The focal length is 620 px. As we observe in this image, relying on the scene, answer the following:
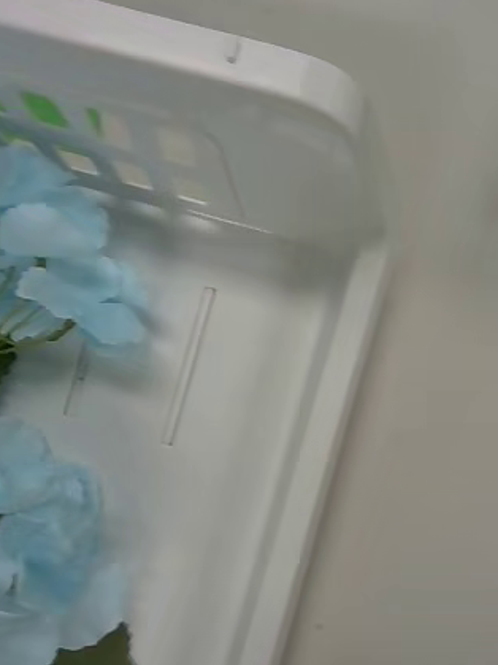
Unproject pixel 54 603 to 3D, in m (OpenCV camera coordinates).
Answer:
(-0.072, 0.101, 0.229)

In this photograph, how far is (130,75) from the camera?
0.198 meters

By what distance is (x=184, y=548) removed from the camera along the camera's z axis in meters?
0.282

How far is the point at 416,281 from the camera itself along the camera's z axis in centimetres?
29.3

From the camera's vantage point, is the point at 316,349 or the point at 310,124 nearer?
the point at 310,124

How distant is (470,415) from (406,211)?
0.100m

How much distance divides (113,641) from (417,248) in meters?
0.230

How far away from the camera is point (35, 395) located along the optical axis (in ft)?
0.961

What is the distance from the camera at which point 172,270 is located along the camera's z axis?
294 mm

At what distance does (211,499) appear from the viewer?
0.283 m

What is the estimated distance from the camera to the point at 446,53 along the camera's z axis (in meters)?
0.301

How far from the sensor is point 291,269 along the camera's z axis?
290 mm

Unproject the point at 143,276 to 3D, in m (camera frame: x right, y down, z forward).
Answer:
(-0.049, -0.026, 0.294)

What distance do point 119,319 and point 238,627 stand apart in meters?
0.148

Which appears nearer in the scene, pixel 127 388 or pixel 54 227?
pixel 54 227

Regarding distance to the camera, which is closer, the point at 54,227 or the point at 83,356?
the point at 54,227

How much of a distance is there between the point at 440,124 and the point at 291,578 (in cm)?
21.9

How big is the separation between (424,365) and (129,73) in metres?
0.178

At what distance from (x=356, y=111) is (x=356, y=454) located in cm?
15.8

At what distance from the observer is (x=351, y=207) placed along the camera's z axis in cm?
23.8

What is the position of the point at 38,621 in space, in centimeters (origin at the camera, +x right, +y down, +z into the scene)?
(-7.4, 10.2, 21.7)
